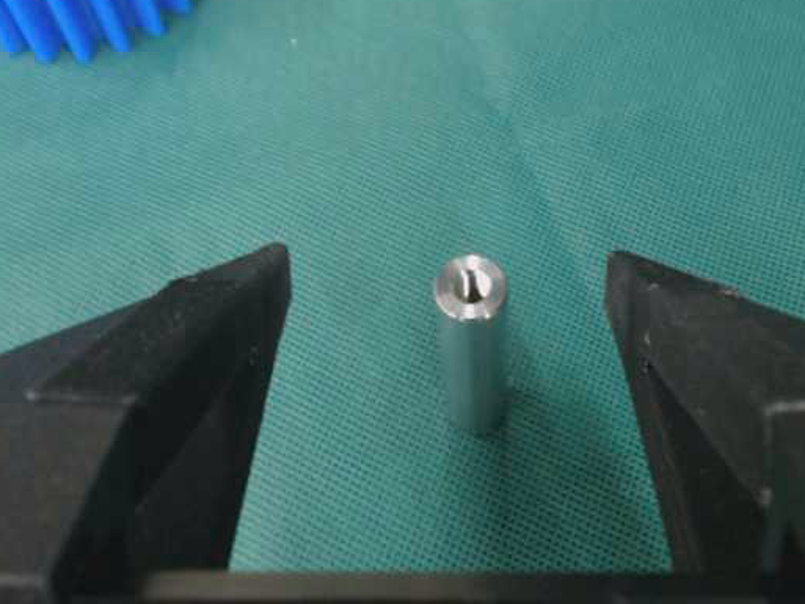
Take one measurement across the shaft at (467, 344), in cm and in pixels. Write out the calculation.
Real span ~ 1.1 cm
Opposite edges: (440, 347), (504, 341)
Span in pixels = sqrt((504 - 440)**2 + (347 - 341)**2) = 64 px
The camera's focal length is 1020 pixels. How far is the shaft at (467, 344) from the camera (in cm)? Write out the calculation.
Distance from the camera = focal length * real span / span in pixels = 1020 * 1.1 / 64 = 17.5 cm
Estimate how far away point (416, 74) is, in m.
0.246
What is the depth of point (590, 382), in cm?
20.2
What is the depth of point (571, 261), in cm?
21.7
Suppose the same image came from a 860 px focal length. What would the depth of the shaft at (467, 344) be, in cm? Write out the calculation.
Distance from the camera = focal length * real span / span in pixels = 860 * 1.1 / 64 = 14.8 cm
